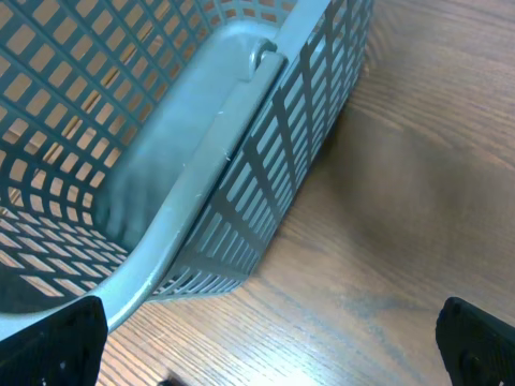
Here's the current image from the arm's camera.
[INFO] L/R of the grey basket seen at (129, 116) w.r.t. gripper: left
[INFO] the grey basket offset from the jaw tips along pointing direction (inches): 14.5
